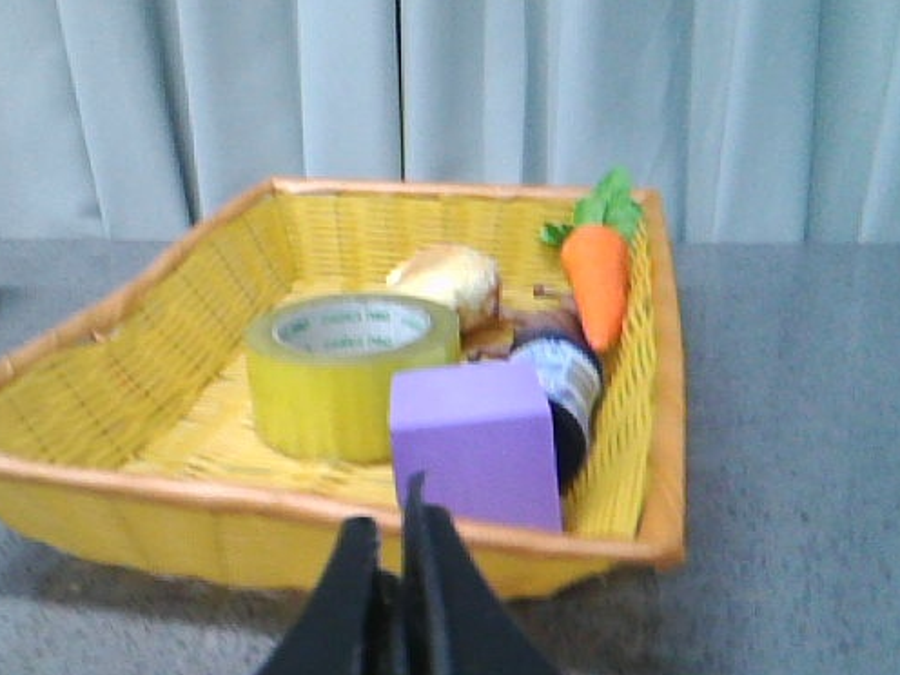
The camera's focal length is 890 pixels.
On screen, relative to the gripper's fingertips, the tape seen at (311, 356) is higher.
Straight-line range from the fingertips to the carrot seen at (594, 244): 44.3 cm.
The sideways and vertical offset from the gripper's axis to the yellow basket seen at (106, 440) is 13.7 cm left and 12.7 cm down.
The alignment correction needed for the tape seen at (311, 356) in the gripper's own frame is 3.8 cm left and 8.6 cm down.
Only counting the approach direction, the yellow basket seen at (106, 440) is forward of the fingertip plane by 28.7 cm.
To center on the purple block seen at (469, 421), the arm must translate right.
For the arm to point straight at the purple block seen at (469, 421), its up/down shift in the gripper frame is 7.0 cm down.
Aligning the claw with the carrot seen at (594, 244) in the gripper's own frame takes 12.1 cm right and 6.4 cm down.
